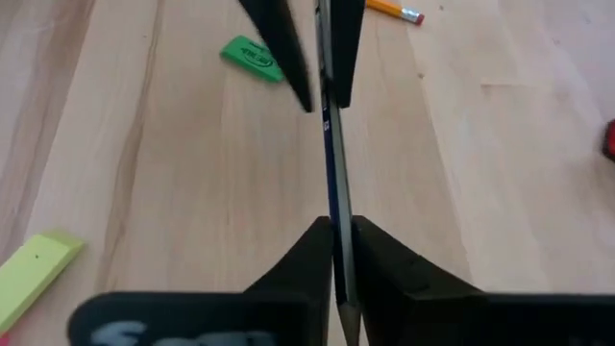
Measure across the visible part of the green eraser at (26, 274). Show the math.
True span ≈ 2.2 cm
Edge pixels: (8, 258), (43, 290)
Apparent span = sqrt((43 - 8)^2 + (290 - 258)^2) = 47 px
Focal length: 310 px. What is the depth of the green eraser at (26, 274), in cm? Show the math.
Distance = focal length * true span / apparent span = 310 * 2.2 / 47 = 14.5 cm
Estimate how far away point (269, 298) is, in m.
0.035
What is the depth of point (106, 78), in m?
0.200
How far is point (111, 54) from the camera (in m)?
0.209
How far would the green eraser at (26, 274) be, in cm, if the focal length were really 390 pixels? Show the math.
Distance = focal length * true span / apparent span = 390 * 2.2 / 47 = 18.3 cm
